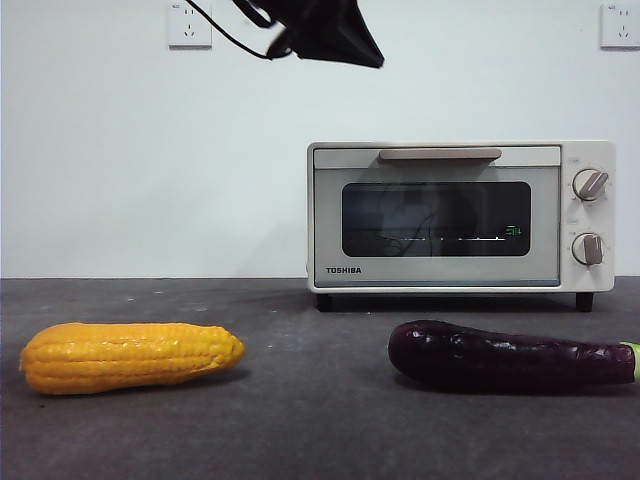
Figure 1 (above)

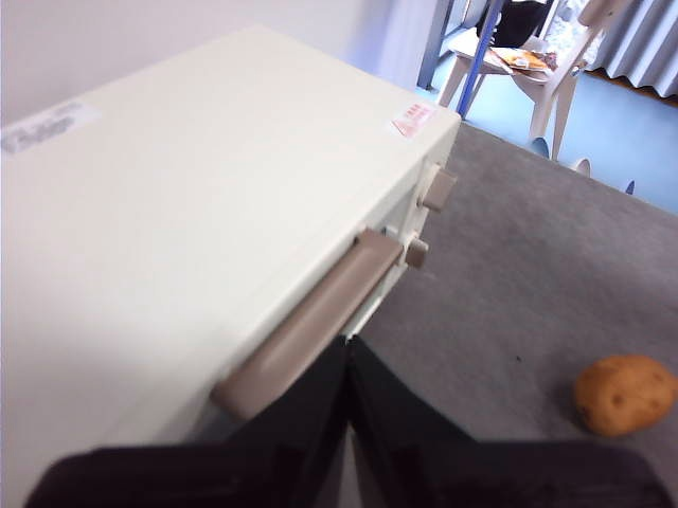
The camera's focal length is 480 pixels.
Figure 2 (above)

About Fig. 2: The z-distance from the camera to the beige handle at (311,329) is 23.4 cm.
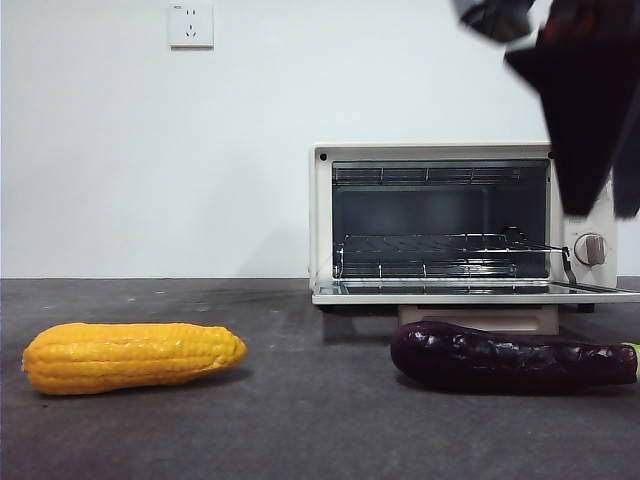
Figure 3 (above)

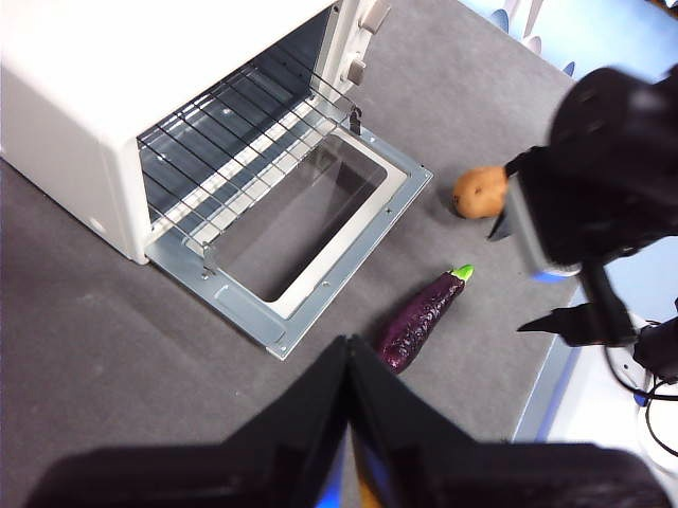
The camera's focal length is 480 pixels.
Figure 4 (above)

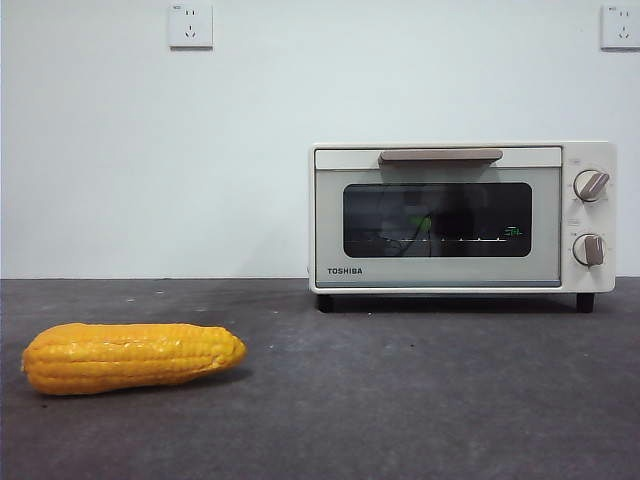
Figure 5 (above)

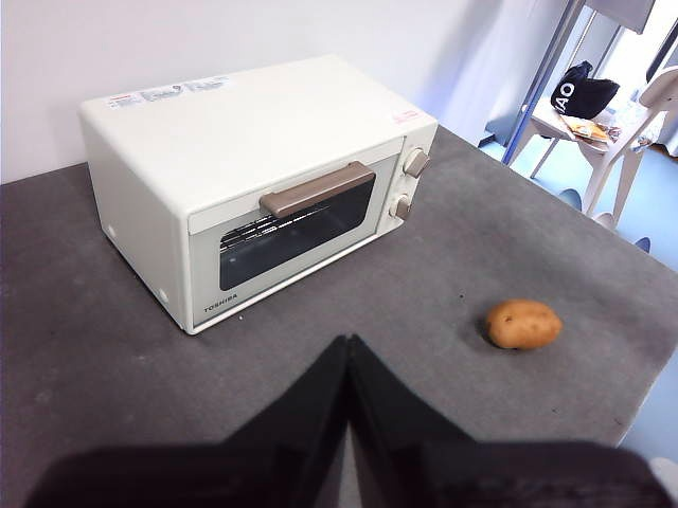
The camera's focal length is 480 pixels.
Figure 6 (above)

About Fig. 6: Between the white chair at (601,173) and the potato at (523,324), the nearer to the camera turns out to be the potato.
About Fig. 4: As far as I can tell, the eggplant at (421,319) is 49.2 cm from the camera.
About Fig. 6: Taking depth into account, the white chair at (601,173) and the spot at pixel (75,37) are 176.2 cm apart.
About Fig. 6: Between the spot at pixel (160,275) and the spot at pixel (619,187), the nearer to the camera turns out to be the spot at pixel (160,275).
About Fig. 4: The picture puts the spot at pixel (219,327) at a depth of 46.8 cm.
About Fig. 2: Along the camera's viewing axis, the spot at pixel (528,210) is 63.4 cm out.
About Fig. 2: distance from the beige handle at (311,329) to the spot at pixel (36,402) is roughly 11.4 cm
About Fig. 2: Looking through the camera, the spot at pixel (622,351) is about 49.5 cm away.
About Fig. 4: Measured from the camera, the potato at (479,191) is 57.7 cm away.
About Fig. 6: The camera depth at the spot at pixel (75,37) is 62.3 cm.
